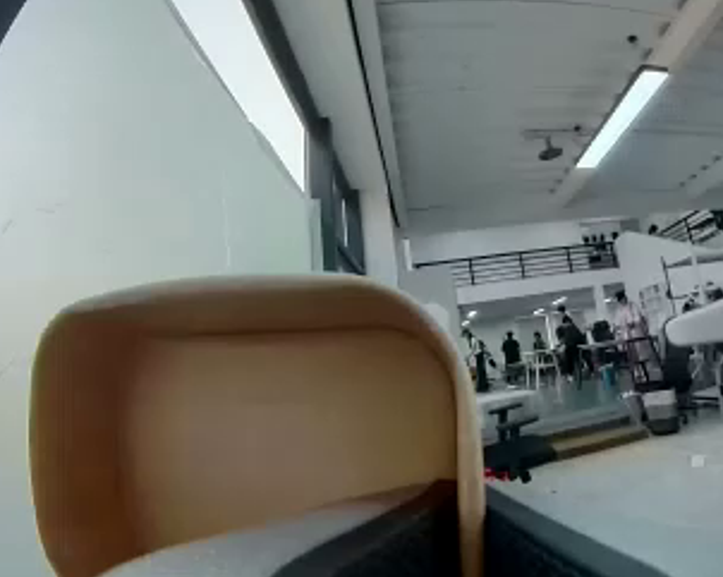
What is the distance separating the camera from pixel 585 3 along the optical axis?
1.641 meters

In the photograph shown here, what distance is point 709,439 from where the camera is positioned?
7.487 feet

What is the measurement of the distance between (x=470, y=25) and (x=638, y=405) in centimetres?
437.7

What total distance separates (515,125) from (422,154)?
3.073 ft

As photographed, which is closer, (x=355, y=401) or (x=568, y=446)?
(x=355, y=401)

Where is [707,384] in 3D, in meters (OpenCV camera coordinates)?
(4.141, 1.152, 3.011)

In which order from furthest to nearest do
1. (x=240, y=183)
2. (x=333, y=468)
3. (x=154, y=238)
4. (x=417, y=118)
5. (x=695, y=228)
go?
1. (x=695, y=228)
2. (x=417, y=118)
3. (x=240, y=183)
4. (x=154, y=238)
5. (x=333, y=468)

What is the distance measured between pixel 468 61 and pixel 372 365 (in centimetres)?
274.9

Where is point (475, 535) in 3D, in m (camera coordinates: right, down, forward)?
(0.028, 0.069, 0.083)

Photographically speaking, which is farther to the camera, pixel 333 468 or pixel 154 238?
pixel 154 238

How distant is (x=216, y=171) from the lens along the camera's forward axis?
3.514ft

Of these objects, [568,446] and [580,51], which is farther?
[568,446]

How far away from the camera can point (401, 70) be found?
2.346 meters

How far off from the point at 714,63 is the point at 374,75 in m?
2.873

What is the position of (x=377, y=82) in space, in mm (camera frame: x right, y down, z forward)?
(51, -1312, 2181)

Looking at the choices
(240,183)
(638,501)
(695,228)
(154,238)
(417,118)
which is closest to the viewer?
(154,238)

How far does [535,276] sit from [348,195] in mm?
2654

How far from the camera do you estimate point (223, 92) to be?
1.119m

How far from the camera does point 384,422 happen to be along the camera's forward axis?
12.5cm

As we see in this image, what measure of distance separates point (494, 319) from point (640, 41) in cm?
336.2

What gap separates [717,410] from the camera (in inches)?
116.09

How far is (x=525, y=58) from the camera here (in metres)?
2.175

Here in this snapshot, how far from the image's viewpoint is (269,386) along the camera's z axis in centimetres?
14.5
